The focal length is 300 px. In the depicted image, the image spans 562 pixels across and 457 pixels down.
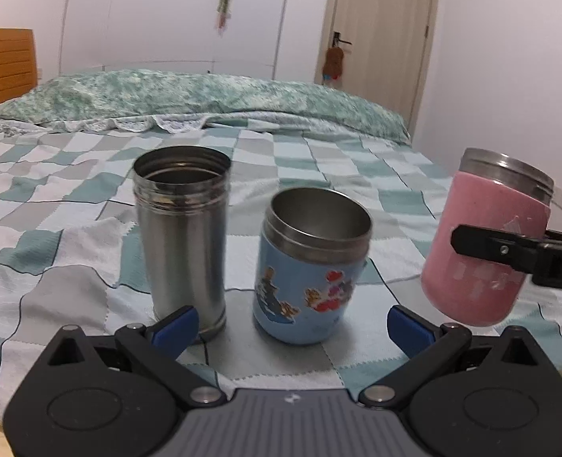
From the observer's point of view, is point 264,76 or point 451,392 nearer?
point 451,392

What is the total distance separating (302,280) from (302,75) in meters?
2.115

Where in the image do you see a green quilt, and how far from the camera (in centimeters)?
(199, 100), 90.9 centimeters

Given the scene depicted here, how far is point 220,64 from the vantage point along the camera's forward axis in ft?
6.076

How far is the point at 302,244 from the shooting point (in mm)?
185

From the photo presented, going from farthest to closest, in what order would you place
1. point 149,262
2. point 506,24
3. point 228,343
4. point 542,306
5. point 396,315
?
point 506,24 > point 542,306 > point 228,343 > point 149,262 > point 396,315

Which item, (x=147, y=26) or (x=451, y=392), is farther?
(x=147, y=26)

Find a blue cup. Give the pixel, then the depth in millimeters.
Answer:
[310, 274], 192 millimeters

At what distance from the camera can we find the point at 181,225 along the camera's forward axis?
0.549 ft

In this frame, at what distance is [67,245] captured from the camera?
0.915 feet

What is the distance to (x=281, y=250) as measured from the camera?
0.639 feet

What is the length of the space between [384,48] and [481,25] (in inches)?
31.70

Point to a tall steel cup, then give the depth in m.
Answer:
(183, 235), 0.172 m

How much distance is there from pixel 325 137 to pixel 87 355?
935mm

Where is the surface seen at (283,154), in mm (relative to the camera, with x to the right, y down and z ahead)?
(6, -182, 720)

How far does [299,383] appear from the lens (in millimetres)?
201

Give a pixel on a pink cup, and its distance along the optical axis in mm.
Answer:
(481,207), 154 mm

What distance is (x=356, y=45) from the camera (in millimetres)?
1877

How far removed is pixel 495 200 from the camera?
146 millimetres

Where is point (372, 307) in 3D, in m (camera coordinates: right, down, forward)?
(0.093, 0.080, 0.287)

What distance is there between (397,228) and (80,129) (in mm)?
920
